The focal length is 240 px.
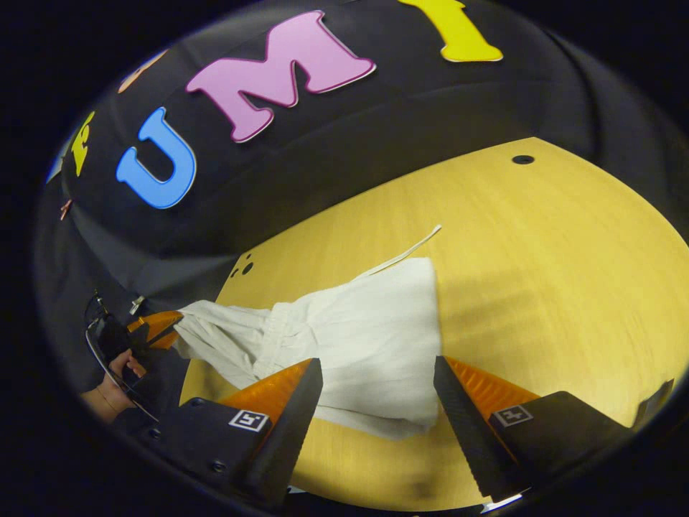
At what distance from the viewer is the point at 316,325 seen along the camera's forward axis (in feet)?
0.99

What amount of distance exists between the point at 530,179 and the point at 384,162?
0.32 m

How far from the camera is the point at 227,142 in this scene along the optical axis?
1.325ft

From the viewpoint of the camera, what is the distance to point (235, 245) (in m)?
0.72

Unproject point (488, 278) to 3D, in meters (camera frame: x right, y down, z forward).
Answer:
(0.165, 0.025, 0.226)

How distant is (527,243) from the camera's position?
21.9 centimetres

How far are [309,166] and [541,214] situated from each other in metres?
0.47

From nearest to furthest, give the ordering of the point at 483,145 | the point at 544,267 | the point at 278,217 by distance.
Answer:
the point at 544,267 < the point at 483,145 < the point at 278,217

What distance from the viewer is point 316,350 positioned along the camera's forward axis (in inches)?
10.64

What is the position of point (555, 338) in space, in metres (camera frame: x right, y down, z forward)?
(0.190, 0.083, 0.131)

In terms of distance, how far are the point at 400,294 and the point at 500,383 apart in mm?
172

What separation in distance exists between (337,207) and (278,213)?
0.550 feet

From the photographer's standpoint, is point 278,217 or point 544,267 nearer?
point 544,267

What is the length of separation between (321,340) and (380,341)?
8.6 centimetres

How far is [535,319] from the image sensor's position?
0.16m

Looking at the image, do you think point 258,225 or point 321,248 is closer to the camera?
point 321,248

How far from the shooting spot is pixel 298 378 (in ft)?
0.39

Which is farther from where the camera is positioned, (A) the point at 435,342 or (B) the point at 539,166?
(B) the point at 539,166

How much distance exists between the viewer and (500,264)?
0.744 ft

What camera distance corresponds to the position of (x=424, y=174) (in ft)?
1.60

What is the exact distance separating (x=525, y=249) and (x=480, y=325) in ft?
0.41

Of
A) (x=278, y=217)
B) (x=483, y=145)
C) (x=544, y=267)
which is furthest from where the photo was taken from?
(x=278, y=217)

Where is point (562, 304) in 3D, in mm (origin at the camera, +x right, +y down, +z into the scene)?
(213, 50, 145)
